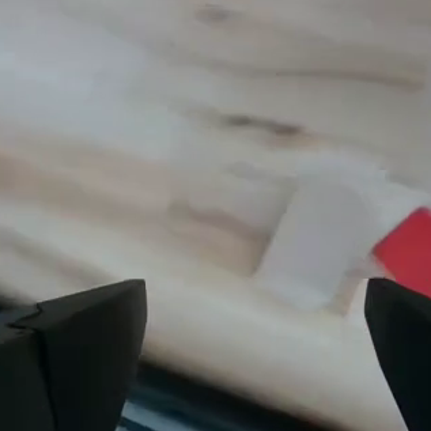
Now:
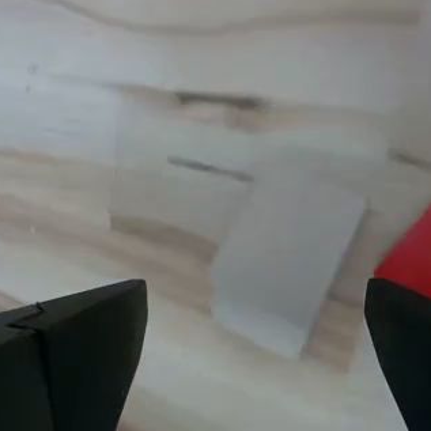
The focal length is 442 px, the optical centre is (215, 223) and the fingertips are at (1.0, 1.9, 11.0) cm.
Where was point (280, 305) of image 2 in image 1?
[308, 276]
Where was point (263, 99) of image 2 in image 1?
[304, 128]
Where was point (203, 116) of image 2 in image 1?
[252, 136]
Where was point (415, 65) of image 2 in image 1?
[412, 118]
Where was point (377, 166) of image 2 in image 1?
[379, 182]
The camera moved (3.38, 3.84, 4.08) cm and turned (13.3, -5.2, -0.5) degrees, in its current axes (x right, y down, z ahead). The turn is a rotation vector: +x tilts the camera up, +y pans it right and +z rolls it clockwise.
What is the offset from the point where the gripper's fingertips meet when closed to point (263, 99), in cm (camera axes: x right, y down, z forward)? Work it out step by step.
Match in image 1: (304, 128)
Lens distortion: small
Corrected for the turn = (304, 128) rotated by (-13.3, 5.2, 0.5) degrees = (345, 232)
Shift in y = 232 - 99 = 133 px
Pixels from centre = 232 - 223 = 9 px
Depth = (focal length * move down - pixels from centre * move ahead) / shift = (442 * 3.84 - 9 * 4.08) / 133 = (1697.28 - 36.72) / 133 = 1660.56 / 133 = 12.5 cm
Right of the camera = (x - centre x) * depth / focal length = (263 - 215) * 12.5 / 442 = 1.4 cm
Down from the camera = (y - centre y) * depth / focal length = (99 - 223) * 12.5 / 442 = -3.5 cm
Offset = (right, down, depth) - fingertips = (1.4, -3.5, 12.5) - (1.0, 1.9, 11.0) = (0.4, -5.4, 1.5) cm
Between the fingers? no
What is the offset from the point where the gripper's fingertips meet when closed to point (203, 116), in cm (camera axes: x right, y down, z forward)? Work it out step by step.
Match in image 1: (252, 136)
Lens distortion: small
Corrected for the turn = (252, 136) rotated by (-13.3, 5.2, 0.5) degrees = (292, 240)
Shift in y = 240 - 116 = 124 px
Pixels from centre = 240 - 223 = 17 px
Depth = (focal length * move down - pixels from centre * move ahead) / shift = (442 * 3.84 - 17 * 4.08) / 124 = (1697.28 - 69.36) / 124 = 1627.92 / 124 = 13.1 cm
Right of the camera = (x - centre x) * depth / focal length = (203 - 215) * 13.1 / 442 = -0.4 cm
Down from the camera = (y - centre y) * depth / focal length = (116 - 223) * 13.1 / 442 = -3.2 cm
Offset = (right, down, depth) - fingertips = (-0.4, -3.2, 13.1) - (1.0, 1.9, 11.0) = (-1.4, -5.1, 2.1) cm
Between the fingers? no
